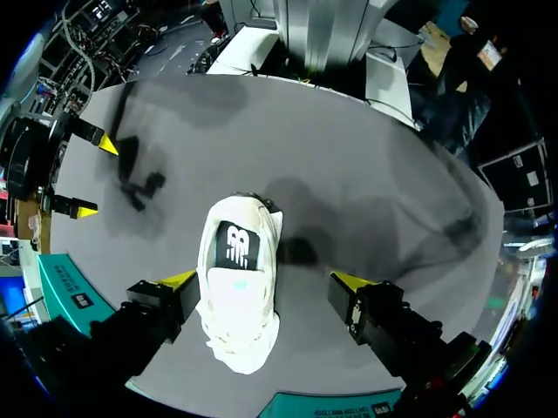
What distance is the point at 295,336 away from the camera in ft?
0.849

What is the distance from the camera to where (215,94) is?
1.007 feet

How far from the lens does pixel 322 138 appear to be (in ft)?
0.934

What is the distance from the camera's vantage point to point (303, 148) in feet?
0.936

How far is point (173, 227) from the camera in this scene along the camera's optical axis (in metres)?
0.289

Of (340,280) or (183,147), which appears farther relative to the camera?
(183,147)

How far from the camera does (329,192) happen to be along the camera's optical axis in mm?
277

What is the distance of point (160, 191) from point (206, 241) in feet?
0.576

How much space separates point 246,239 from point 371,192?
21.1cm

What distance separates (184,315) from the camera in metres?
0.081

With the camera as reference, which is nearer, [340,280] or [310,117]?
[340,280]

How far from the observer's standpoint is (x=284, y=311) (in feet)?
0.868

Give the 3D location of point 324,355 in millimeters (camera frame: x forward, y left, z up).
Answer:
(250, -96, -272)

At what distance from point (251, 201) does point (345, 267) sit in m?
0.186

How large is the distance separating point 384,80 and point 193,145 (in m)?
0.760

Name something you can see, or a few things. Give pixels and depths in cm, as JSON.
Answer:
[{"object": "white shoe", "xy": [234, 300], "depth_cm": 19.0}]

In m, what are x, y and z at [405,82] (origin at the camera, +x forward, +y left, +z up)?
(0.505, -0.588, 0.559)

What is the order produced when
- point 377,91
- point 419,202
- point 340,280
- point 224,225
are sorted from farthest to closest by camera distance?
point 377,91 > point 419,202 > point 224,225 > point 340,280
